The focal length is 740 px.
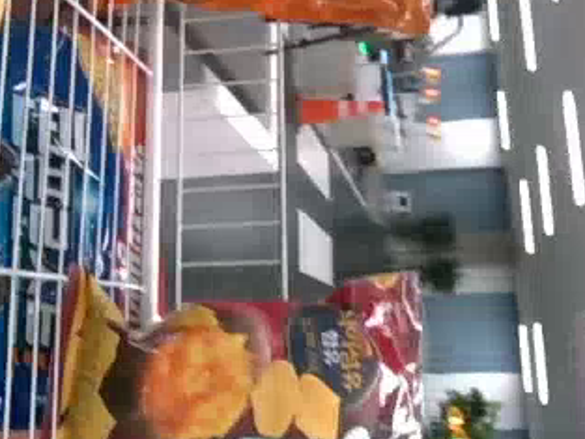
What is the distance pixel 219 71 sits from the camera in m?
1.454

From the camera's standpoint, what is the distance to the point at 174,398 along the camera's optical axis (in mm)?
395

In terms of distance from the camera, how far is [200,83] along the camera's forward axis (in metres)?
1.762

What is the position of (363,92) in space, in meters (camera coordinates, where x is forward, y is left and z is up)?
(6.574, -0.630, 1.145)

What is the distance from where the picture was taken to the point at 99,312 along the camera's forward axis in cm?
40.5

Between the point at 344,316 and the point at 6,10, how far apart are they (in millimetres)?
366

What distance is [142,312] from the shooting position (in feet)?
1.714

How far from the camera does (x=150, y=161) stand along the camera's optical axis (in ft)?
1.761

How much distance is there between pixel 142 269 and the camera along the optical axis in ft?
1.728

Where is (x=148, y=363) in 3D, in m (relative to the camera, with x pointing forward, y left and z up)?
(0.393, 0.076, -0.075)

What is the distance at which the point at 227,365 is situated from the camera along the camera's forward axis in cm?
41.1

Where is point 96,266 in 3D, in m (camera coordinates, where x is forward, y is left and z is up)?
(0.493, 0.132, -0.031)

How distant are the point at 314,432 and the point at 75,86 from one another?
27.2 cm

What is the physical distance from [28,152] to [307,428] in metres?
0.250

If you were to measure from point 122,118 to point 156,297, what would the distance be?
13.1 centimetres

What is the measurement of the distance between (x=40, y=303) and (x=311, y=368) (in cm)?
17.8

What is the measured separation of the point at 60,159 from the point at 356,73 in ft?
18.880

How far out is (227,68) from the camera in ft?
4.852
